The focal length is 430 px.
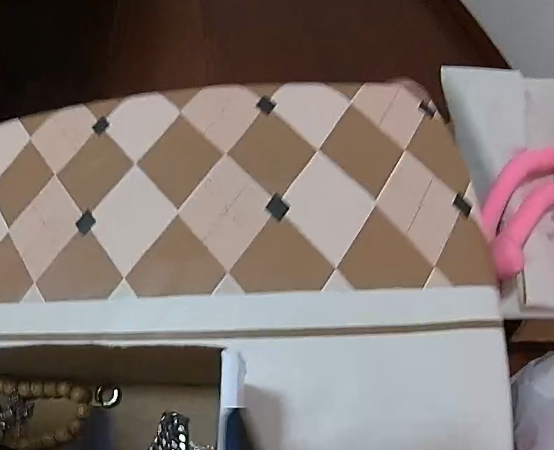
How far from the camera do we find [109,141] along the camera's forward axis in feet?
0.940

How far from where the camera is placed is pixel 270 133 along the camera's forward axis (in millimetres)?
286

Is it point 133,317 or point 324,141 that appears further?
point 324,141

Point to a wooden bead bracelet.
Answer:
(44,394)

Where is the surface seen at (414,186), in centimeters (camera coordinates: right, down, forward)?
(8.9, -2.7, 26.7)

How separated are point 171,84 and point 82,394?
901 mm

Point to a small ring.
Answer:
[108, 394]

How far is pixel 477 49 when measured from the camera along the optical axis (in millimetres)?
1032

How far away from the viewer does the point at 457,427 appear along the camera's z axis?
197 millimetres

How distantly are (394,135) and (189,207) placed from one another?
0.488 ft

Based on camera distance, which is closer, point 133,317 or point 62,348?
point 62,348

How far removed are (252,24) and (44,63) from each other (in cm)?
59.1

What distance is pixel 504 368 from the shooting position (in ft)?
0.698

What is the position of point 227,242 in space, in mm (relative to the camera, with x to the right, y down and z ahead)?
(-29, 10, 246)

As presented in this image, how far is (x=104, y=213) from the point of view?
0.842 ft

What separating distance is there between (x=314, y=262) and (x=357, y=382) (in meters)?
0.070

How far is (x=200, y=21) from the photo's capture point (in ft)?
3.612

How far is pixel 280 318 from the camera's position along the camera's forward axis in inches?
8.82

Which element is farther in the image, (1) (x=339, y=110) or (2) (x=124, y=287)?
(1) (x=339, y=110)
